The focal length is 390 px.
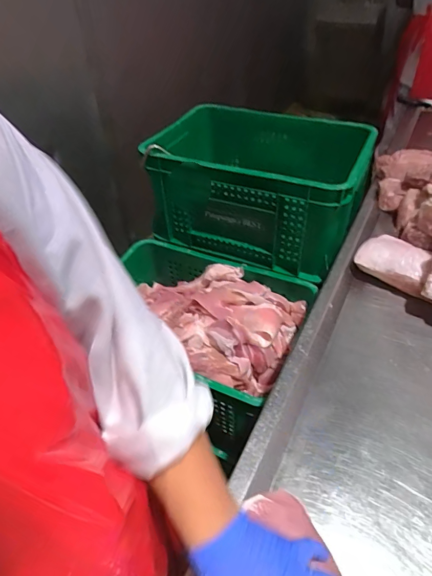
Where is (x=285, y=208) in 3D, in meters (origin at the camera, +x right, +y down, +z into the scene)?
(0.157, -0.178, 0.876)

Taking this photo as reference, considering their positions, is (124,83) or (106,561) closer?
(106,561)

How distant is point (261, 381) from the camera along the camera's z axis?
91.5 centimetres

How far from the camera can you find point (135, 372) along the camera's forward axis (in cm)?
33.9

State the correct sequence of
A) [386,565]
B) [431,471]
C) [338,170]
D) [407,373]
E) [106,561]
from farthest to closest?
[338,170] → [407,373] → [431,471] → [386,565] → [106,561]

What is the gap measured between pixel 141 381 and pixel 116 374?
23mm

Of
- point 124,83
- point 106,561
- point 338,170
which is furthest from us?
point 338,170

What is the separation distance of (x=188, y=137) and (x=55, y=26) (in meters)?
0.402

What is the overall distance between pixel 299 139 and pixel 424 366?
0.730m

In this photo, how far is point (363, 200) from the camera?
126.4 centimetres

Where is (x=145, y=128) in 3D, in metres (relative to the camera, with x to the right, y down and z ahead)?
(-0.210, -0.477, 1.160)

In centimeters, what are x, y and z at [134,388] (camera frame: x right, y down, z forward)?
(-7.2, 8.8, 34.3)

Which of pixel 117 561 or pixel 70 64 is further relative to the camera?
pixel 70 64

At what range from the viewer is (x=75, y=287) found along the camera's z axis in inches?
11.96

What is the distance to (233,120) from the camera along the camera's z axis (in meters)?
1.147

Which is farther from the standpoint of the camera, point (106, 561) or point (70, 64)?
point (70, 64)

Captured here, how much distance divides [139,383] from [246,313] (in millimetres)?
581

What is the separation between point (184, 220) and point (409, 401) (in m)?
0.679

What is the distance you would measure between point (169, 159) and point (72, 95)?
394mm

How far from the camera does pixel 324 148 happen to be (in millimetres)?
1134

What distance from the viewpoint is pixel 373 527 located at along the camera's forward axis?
49.7 centimetres

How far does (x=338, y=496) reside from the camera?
0.523 m

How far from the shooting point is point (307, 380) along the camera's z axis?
65.2cm
